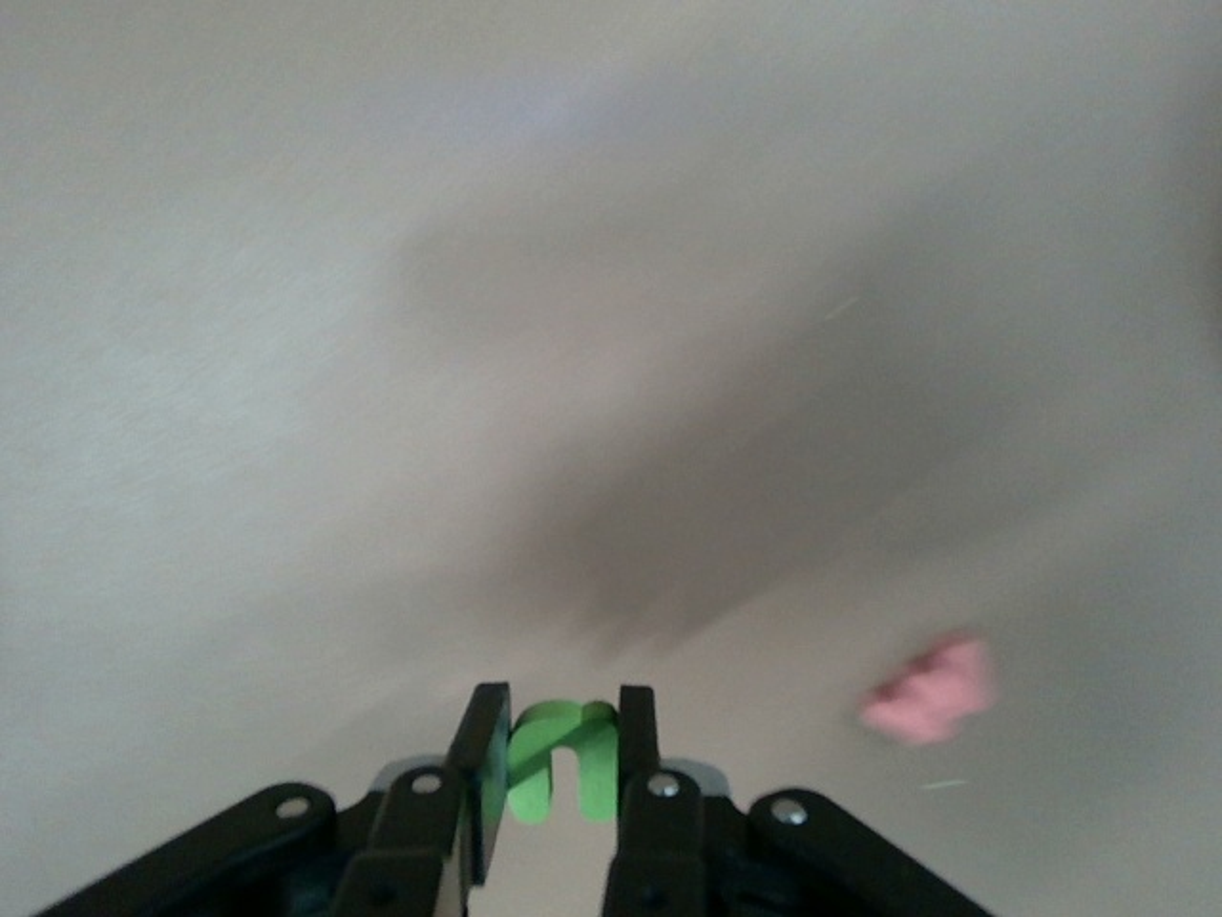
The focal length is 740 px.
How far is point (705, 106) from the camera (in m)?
0.181
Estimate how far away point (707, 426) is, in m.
0.200
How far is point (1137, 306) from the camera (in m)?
0.205
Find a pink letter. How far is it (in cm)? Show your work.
Location: (930, 690)
Edges: (885, 734), (988, 652)
Size in pixels = √((988 − 885)² + (734 − 652)²) = 132 px
Physical size ≈ 4.1 cm
Depth = focal length × physical size ÷ size in pixels = 740 × 4.1 ÷ 132 = 23.0 cm
